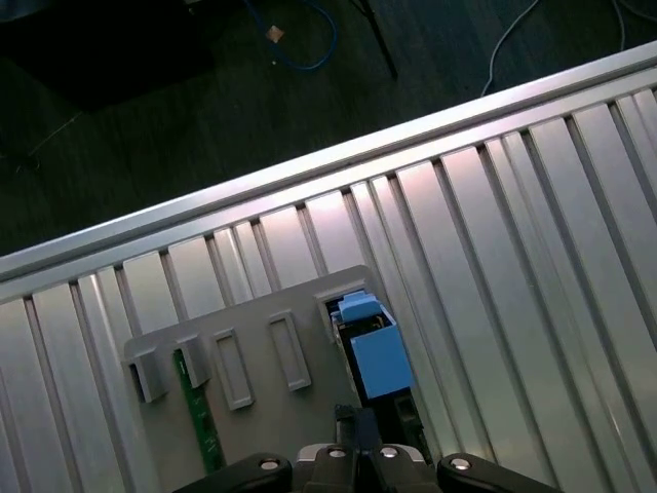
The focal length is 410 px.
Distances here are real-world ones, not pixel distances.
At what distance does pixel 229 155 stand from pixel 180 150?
149 mm

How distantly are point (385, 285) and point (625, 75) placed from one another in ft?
0.900

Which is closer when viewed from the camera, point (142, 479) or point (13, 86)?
point (142, 479)

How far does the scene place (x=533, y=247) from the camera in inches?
12.91

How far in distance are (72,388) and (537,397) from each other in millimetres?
370

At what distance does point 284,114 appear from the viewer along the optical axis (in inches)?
47.36

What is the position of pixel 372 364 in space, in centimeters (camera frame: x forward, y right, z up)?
(16.7, 1.8, -4.6)

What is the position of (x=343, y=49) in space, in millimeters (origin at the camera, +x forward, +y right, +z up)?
(1222, 44, 610)

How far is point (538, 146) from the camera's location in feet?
1.101

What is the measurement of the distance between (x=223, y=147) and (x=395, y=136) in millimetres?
956

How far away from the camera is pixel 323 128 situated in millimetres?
1198

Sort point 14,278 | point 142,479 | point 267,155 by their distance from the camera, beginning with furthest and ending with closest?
point 267,155 → point 14,278 → point 142,479

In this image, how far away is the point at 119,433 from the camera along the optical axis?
31.8 centimetres

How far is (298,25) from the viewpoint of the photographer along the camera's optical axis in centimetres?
122.9

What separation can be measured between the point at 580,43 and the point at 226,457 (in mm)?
1474

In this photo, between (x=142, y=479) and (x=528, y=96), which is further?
(x=528, y=96)

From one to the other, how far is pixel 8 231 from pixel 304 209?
126.3cm

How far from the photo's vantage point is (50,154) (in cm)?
121.1

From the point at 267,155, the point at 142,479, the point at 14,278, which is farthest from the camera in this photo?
the point at 267,155

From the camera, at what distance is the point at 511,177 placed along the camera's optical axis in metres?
0.334

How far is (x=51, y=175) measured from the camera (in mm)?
1205

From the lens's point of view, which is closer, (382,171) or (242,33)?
(382,171)

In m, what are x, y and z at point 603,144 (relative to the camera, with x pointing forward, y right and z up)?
(0.335, 0.229, 0.089)
